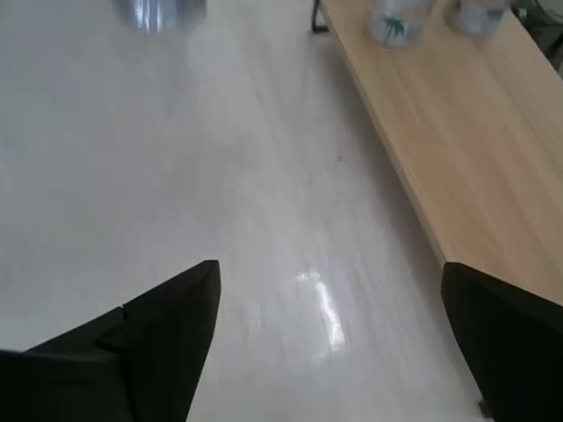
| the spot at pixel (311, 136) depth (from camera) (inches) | 15 |
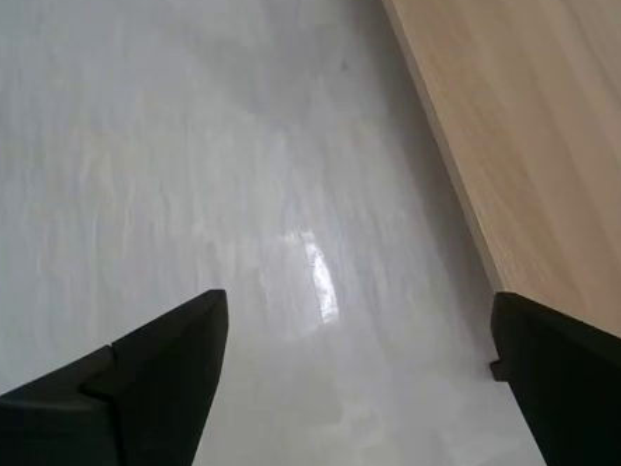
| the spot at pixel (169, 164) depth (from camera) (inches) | 12 |
